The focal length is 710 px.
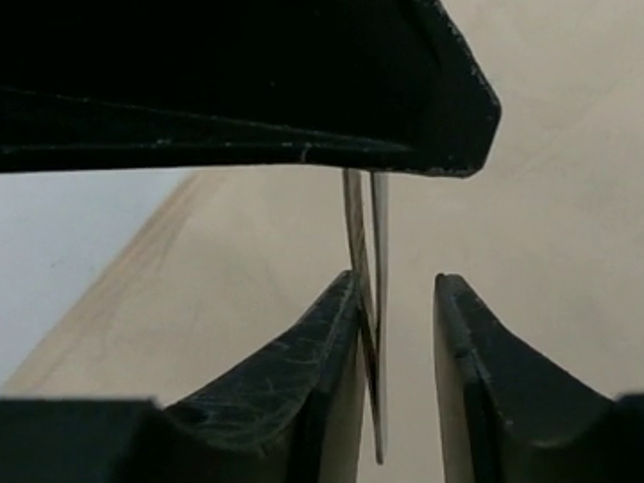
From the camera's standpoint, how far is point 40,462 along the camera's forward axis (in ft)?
0.113

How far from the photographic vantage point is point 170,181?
388 mm

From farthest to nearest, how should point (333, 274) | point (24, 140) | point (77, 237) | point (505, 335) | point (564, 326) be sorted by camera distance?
point (77, 237) > point (333, 274) > point (564, 326) > point (505, 335) > point (24, 140)

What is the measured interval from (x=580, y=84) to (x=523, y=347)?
0.295m

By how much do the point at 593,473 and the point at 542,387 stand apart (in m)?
0.047

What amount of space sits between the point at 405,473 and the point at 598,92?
0.213 meters

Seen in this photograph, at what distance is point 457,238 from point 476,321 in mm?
240

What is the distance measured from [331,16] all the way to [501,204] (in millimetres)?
272

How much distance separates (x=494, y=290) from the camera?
33.4 centimetres

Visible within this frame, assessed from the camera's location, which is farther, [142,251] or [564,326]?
[142,251]

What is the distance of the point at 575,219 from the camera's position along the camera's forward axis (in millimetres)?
335

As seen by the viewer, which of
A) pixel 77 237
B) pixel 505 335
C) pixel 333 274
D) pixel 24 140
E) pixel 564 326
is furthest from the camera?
pixel 77 237

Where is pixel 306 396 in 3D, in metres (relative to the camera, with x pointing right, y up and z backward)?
(-0.002, -0.018, -0.084)

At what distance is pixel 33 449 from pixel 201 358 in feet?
1.075

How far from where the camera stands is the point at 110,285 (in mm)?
377

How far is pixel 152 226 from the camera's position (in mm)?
383

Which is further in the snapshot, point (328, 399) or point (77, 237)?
point (77, 237)

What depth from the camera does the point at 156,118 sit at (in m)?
0.089

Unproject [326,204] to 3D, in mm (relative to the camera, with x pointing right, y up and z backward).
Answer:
(3, 19, -365)

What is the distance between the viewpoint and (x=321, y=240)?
1.182 ft

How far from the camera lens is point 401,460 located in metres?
0.323

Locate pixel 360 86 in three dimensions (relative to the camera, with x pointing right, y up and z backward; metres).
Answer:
(0.005, 0.021, -0.094)
